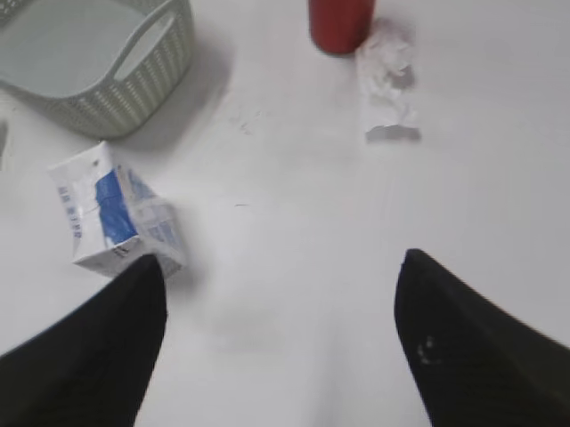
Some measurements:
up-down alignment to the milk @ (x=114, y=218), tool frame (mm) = down: 33
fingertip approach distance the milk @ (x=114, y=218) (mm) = 110
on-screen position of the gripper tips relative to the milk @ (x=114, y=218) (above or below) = below
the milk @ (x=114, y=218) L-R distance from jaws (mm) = left: 87
